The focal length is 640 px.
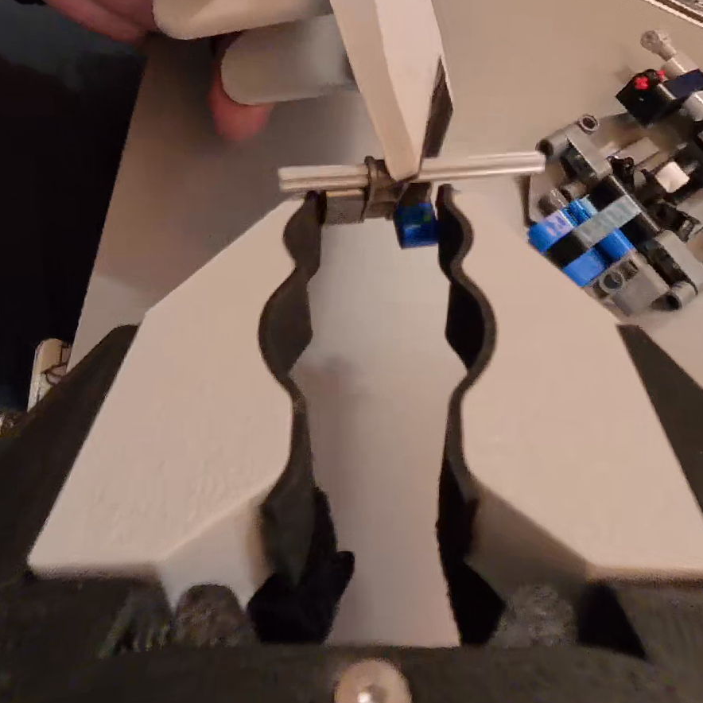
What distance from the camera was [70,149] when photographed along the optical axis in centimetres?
26.7

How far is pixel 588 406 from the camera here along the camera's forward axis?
8.1 centimetres

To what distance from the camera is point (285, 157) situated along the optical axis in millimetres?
207

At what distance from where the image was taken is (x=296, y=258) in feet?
0.371

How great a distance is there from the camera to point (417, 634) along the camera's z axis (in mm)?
177

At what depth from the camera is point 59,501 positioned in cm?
7.3
